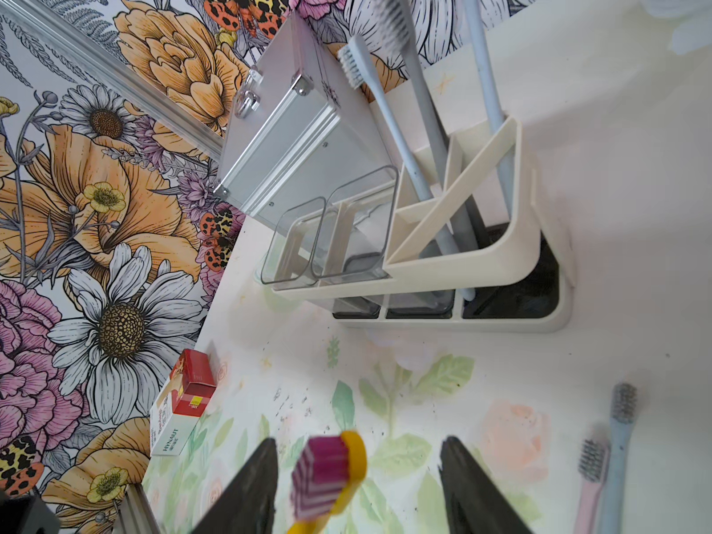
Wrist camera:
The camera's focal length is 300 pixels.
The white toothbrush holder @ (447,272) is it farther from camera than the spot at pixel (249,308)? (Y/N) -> N
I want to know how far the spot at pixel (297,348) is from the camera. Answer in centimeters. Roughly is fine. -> 40 centimeters
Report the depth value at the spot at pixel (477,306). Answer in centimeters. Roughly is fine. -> 23 centimeters
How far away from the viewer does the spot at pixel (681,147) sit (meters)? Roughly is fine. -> 0.20 meters
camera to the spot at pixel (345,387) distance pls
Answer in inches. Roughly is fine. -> 12 inches
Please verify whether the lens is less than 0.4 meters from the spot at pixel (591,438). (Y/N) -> Y
